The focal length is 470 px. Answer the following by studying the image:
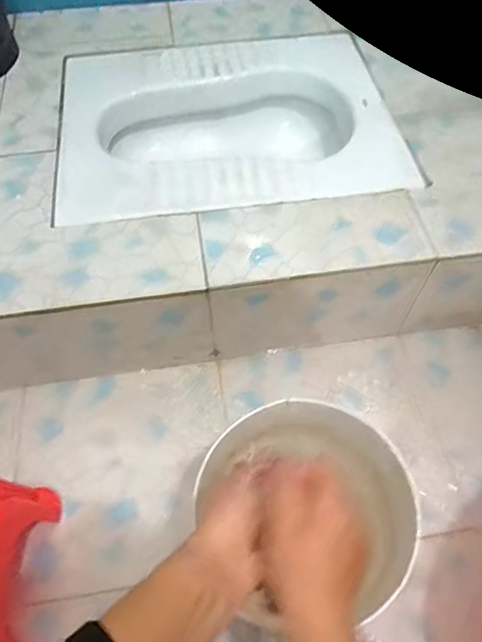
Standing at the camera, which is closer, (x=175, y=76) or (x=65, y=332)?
(x=65, y=332)

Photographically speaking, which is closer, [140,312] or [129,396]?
[140,312]

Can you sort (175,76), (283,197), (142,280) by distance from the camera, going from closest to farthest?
(142,280) < (283,197) < (175,76)

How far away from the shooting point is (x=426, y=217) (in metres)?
0.626

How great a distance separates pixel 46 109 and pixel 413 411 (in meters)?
0.744

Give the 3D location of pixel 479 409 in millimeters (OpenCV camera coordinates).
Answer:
(359, 134, 703)

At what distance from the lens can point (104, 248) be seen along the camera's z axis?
602 millimetres

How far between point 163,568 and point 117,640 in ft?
0.151

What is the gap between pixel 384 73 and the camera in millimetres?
820

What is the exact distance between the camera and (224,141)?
0.874 metres

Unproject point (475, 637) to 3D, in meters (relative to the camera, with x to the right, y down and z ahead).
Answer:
(0.279, 0.376, 0.555)

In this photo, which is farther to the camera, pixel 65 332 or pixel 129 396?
pixel 129 396

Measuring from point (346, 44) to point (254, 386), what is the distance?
2.097 ft

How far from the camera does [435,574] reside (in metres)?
0.575

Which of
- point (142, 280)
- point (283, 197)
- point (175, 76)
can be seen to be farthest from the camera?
point (175, 76)

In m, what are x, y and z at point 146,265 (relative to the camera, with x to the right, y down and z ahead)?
(-0.120, -0.070, 0.588)

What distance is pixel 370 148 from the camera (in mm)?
710

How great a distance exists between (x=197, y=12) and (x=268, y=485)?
0.935 m

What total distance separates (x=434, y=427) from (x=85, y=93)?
0.769 metres

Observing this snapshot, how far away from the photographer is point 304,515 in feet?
1.022

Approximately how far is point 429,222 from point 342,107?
0.360 metres

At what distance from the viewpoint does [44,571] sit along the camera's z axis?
1.887 ft

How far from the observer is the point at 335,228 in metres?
0.622
